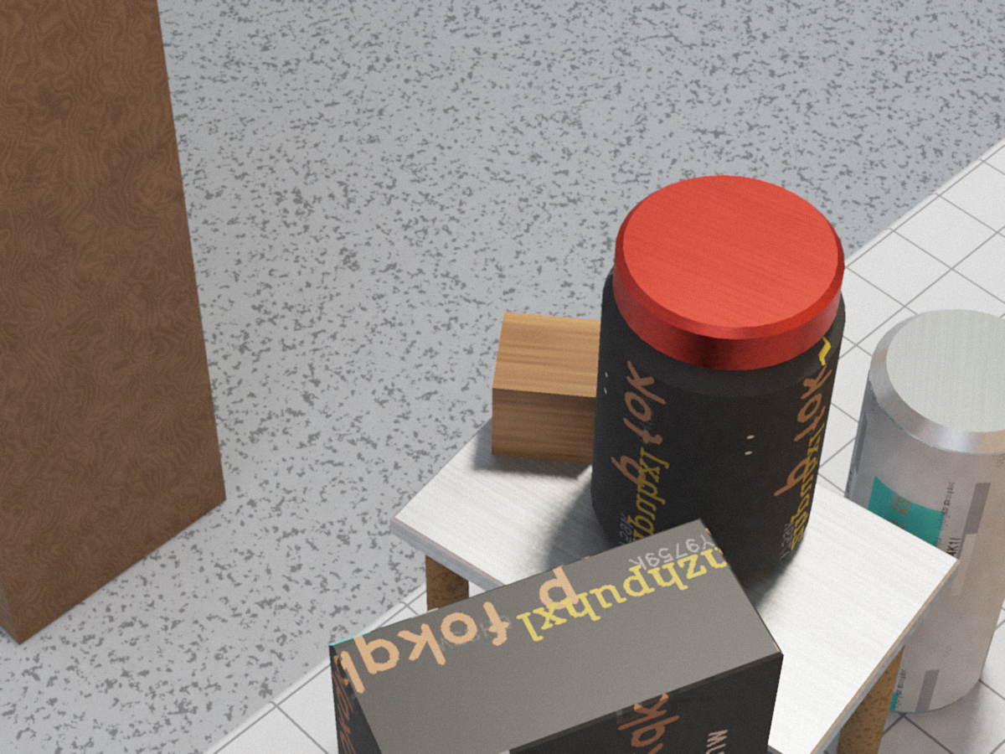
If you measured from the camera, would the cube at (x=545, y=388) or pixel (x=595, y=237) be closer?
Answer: The nearer one is the cube at (x=545, y=388).
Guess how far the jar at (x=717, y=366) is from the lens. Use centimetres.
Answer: Around 52.5 cm.
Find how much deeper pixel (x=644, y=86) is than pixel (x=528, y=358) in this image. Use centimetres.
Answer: By about 142.5 cm.
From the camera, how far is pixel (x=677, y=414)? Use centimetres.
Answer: Pixel (x=677, y=414) sits about 53.8 cm away.
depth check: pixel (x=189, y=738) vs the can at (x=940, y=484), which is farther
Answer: Pixel (x=189, y=738), I'd say.
